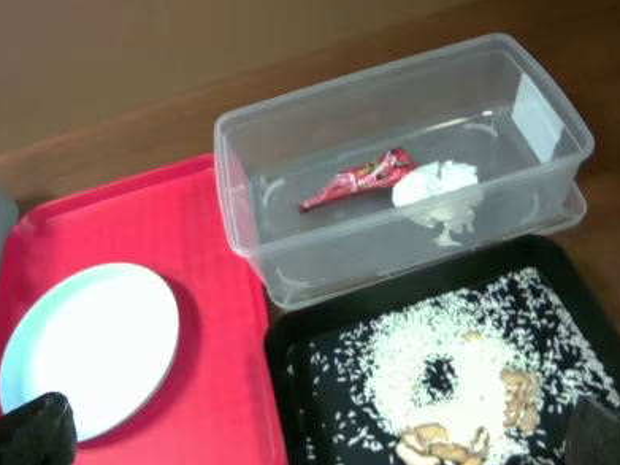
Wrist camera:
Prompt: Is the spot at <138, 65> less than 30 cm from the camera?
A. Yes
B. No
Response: B

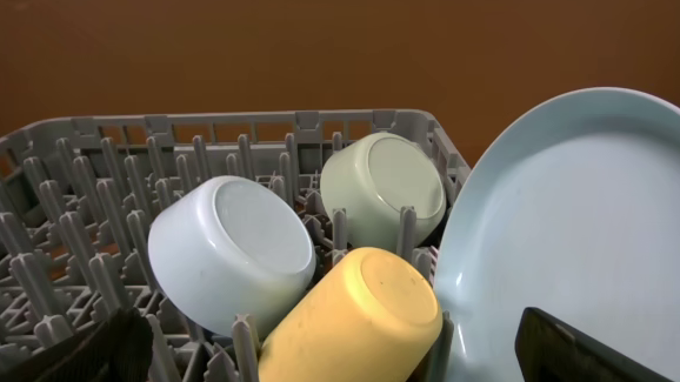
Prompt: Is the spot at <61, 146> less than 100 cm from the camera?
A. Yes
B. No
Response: A

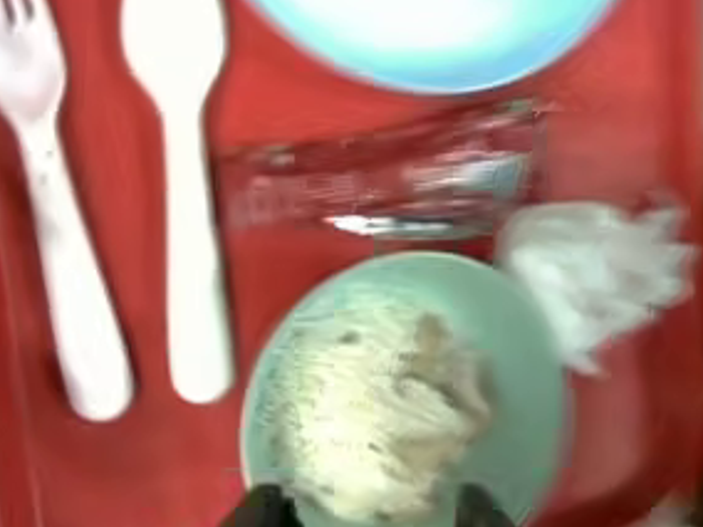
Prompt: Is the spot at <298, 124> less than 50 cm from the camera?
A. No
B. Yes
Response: B

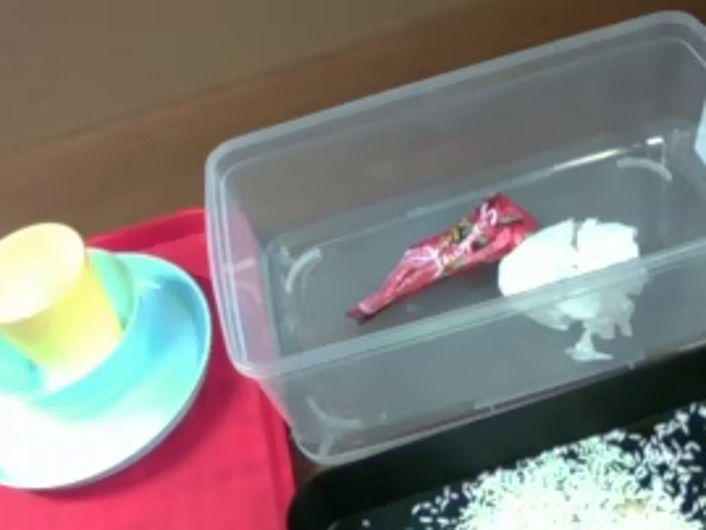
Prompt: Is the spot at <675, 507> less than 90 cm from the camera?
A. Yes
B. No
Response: A

